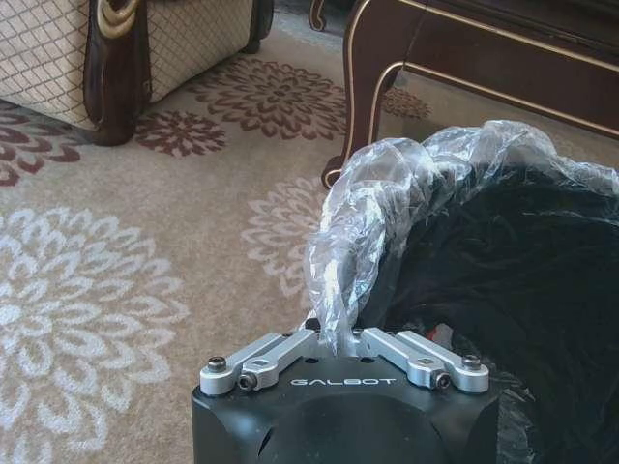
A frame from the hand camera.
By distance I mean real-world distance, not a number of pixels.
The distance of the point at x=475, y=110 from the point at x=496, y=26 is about 105cm.
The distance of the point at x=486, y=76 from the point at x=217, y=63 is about 84cm.
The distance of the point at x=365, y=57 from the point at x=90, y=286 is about 61cm.
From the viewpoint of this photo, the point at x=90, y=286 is 57cm away.
